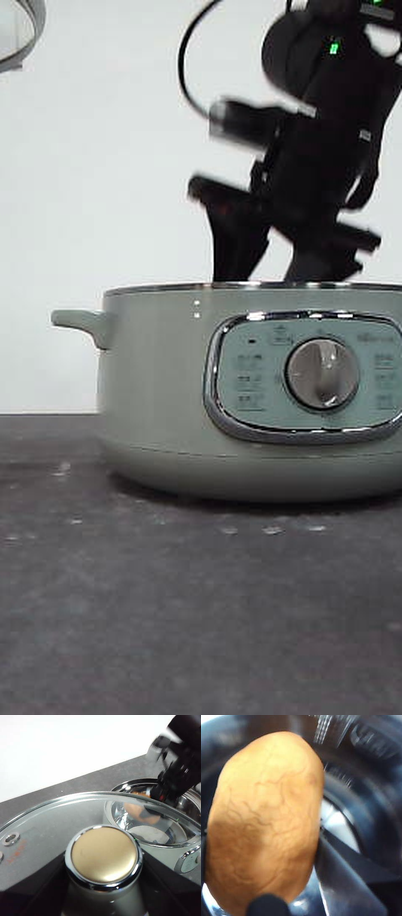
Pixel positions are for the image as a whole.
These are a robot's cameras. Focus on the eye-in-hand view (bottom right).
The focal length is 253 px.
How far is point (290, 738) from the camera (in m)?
0.113
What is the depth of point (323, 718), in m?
0.152
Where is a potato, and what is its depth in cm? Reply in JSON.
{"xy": [266, 821], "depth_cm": 9.4}
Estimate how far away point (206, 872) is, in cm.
10.6
